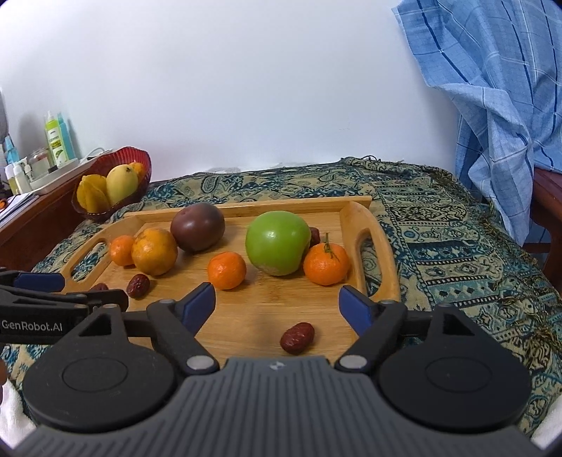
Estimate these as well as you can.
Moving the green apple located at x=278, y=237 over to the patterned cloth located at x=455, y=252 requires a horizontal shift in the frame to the right.
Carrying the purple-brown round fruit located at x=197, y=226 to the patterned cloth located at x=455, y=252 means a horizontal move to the right in the frame.
